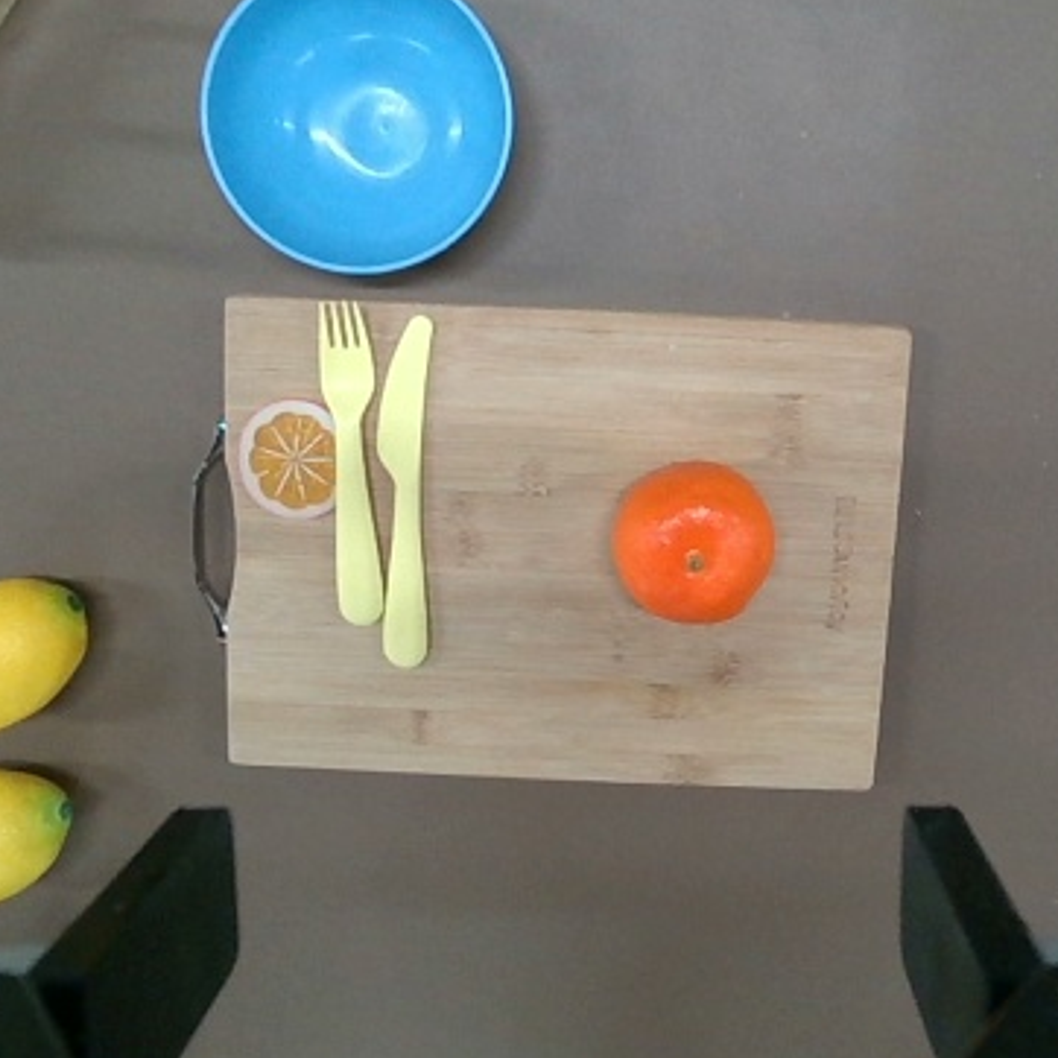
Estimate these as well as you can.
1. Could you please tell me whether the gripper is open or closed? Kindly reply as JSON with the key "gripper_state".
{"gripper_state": "open"}
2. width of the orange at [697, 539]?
~2.9 inches
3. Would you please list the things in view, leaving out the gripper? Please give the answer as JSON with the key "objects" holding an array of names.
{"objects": ["blue bowl", "cutting board with a metal handle", "yellow fork", "yellow knife", "citrus slice", "orange fruit", "yellow lemon-like fruit", "yellow lemon-like fruit"]}
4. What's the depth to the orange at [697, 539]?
~19.5 inches
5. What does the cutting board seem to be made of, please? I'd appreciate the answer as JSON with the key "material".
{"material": "wood or bamboo"}
